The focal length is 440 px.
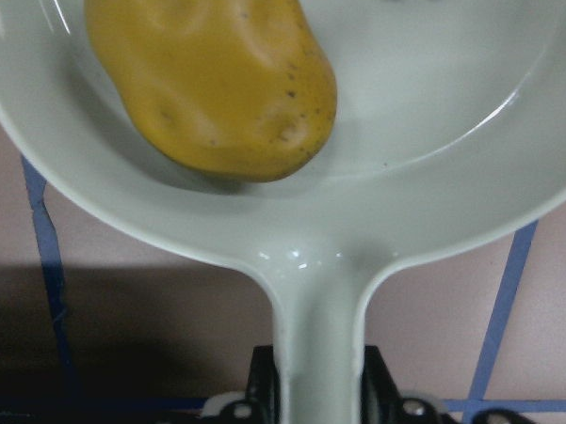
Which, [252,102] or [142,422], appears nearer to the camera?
[142,422]

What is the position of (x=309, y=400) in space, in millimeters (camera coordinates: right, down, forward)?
(8, 60, 138)

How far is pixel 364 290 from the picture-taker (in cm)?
14.3

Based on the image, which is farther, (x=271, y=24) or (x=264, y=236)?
(x=264, y=236)

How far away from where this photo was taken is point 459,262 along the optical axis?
229mm

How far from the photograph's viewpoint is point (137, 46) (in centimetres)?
12.8

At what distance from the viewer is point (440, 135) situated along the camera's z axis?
188 millimetres

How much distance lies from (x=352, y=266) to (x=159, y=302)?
12.2cm

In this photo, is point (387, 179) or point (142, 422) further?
point (387, 179)

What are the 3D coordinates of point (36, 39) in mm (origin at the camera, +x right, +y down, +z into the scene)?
(-87, -61, 156)

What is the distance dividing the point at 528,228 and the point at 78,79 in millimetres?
219

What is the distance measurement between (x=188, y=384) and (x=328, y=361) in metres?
0.142

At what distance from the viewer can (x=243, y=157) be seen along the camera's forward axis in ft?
0.450

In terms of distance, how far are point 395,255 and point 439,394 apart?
157 millimetres

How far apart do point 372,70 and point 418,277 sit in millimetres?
111

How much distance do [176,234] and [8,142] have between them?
4.31 inches

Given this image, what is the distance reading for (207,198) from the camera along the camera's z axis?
170 millimetres

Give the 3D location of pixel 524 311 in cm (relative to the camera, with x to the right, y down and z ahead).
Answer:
(13.3, 5.5, 24.0)

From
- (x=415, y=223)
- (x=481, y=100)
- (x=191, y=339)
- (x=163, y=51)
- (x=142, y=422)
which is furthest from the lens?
(x=191, y=339)

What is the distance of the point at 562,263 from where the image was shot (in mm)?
230

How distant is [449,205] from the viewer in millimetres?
161

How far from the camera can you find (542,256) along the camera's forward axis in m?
0.228

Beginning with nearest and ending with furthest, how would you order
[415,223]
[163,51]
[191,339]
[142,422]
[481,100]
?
[142,422] < [163,51] < [415,223] < [481,100] < [191,339]
